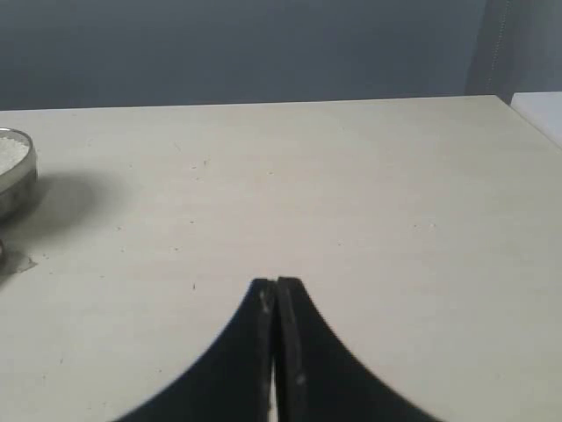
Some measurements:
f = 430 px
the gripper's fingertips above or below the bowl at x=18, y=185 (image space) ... Below
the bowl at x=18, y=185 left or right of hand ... Left
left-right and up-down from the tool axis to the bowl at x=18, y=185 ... Left: 241 millimeters, then down: 64 millimeters
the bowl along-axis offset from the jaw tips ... 288 millimeters
